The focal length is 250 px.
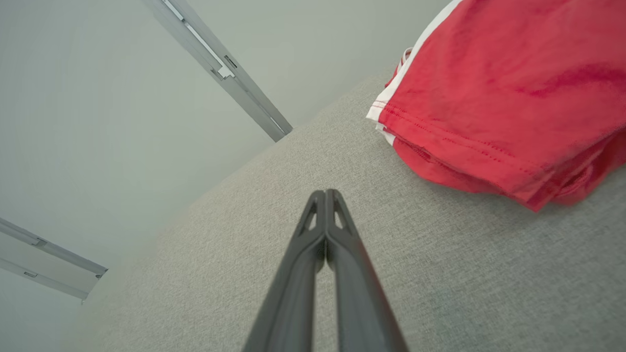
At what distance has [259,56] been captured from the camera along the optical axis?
64.6 centimetres

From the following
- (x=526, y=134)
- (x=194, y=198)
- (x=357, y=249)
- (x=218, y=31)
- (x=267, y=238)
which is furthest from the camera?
(x=194, y=198)

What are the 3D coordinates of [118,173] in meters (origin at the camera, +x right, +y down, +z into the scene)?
(-0.613, -0.006, 0.792)

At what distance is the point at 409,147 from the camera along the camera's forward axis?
0.675 ft

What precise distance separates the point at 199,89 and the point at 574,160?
73.0cm

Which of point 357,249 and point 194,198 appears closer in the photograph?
point 357,249

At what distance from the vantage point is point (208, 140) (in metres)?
0.756

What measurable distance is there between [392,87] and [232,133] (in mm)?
618

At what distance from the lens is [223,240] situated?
314mm

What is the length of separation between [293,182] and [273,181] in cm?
4.3

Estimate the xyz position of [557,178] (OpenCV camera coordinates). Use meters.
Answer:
(0.128, 0.001, 0.126)

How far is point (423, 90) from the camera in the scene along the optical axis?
0.190m

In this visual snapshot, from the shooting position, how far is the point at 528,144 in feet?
0.389

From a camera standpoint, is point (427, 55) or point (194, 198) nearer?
point (427, 55)

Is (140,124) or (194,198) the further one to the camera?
(194,198)

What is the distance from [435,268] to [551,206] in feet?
0.245

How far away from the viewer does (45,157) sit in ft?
2.383

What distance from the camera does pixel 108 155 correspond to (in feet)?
2.458

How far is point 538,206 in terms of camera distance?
130 millimetres

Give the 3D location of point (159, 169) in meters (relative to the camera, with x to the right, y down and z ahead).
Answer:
(-0.484, -0.019, 0.799)

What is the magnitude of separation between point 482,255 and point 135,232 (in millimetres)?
1134

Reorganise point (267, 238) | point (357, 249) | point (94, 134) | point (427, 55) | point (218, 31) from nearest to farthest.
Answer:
point (357, 249) < point (427, 55) < point (267, 238) < point (218, 31) < point (94, 134)

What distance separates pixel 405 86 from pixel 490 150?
98 millimetres
